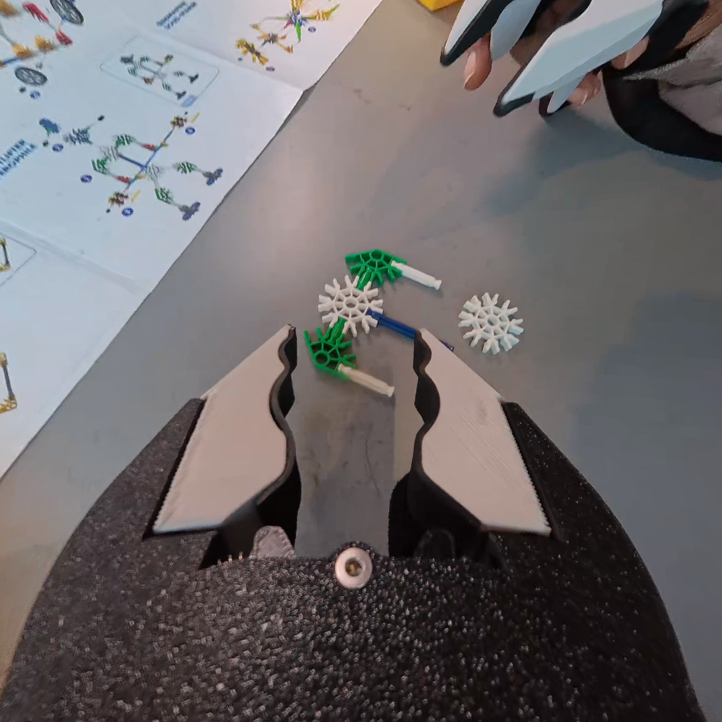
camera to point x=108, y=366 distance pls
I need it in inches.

6.7 in, roughly.

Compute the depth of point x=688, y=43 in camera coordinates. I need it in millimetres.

That's 185 mm.

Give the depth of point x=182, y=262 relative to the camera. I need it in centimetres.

Point x=182, y=262 sits about 19.3 cm away.

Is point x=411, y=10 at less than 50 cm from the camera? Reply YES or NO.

YES

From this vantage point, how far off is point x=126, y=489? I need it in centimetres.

Somewhere near 6.8 cm.

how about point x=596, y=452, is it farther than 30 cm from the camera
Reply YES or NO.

NO

